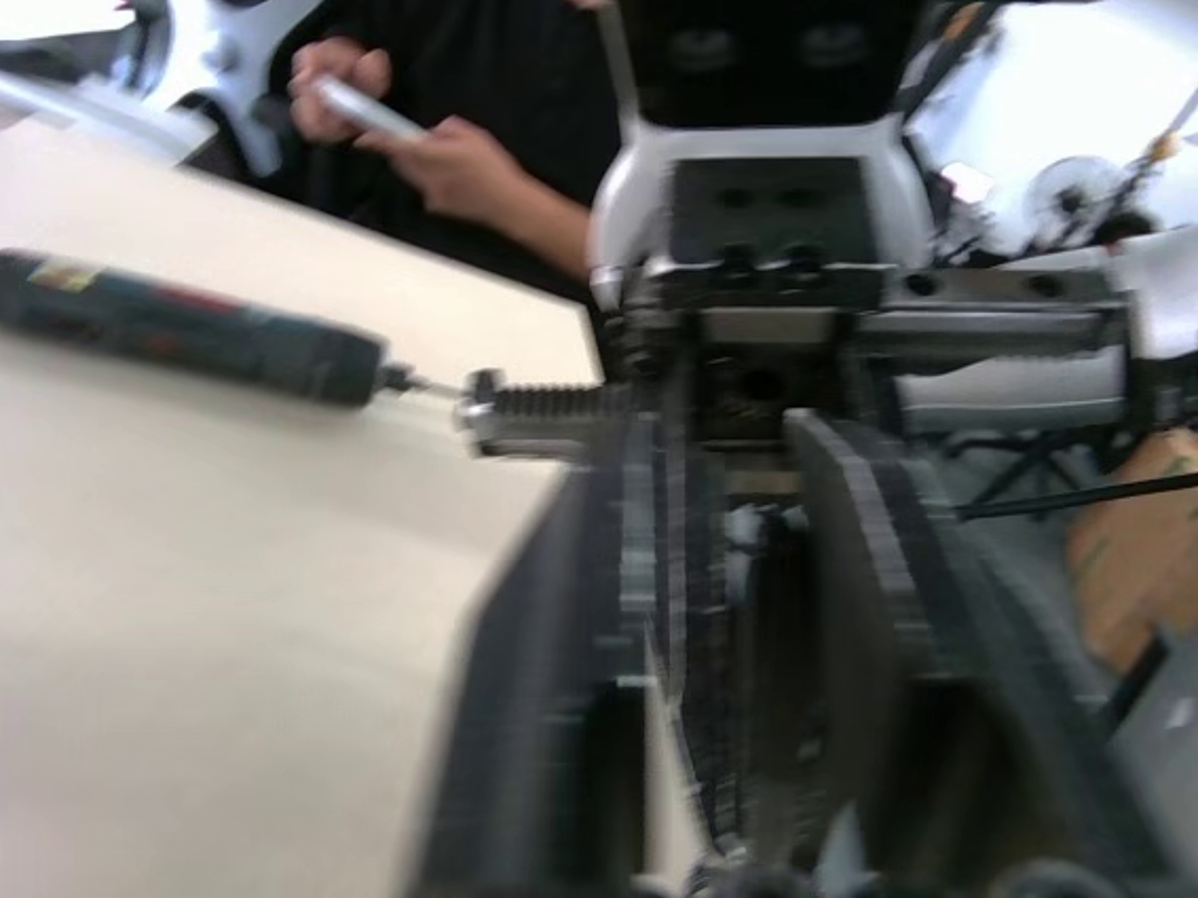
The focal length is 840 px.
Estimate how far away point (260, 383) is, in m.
0.391
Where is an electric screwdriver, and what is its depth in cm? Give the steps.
Position in the image: (182, 324)
Edge pixels: (187, 370), (205, 292)
Apparent size = √((205 − 187)² + (370 − 292)²) = 80 px
True size ≈ 3.7 cm
Depth = focal length × true size ÷ apparent size = 840 × 3.7 ÷ 80 = 38.9 cm
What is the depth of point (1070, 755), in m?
0.060
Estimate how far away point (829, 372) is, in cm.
13.9
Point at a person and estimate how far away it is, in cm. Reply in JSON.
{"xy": [438, 138], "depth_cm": 85.8}
